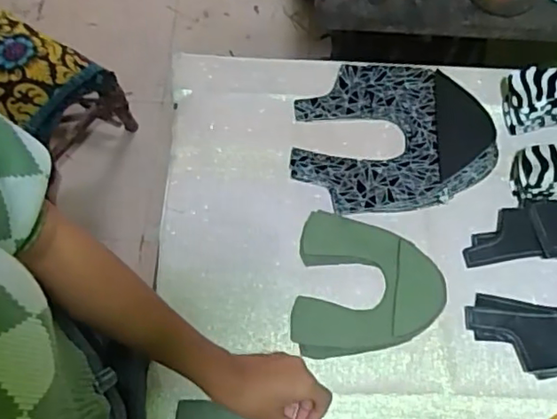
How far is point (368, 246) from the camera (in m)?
0.66
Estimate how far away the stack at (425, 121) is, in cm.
72.1
